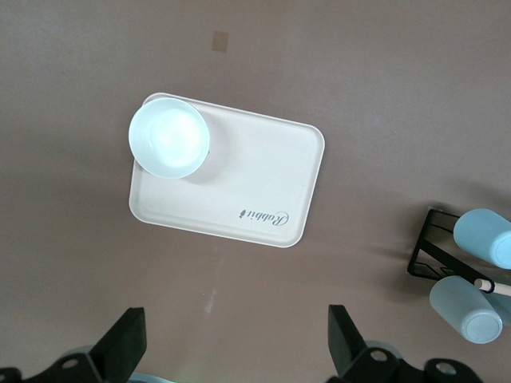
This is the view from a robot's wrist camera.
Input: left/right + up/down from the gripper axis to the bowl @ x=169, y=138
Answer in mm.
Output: 133 millimetres to the left, then 124 millimetres up.
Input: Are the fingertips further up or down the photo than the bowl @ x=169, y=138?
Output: Down.
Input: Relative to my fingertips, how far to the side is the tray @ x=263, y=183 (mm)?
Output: 20 millimetres to the right.
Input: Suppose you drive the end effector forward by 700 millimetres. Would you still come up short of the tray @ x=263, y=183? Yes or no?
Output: No.
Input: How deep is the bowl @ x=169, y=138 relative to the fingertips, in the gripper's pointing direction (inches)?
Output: 13.6 inches.
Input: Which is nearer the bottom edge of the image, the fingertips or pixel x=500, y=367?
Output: Pixel x=500, y=367.
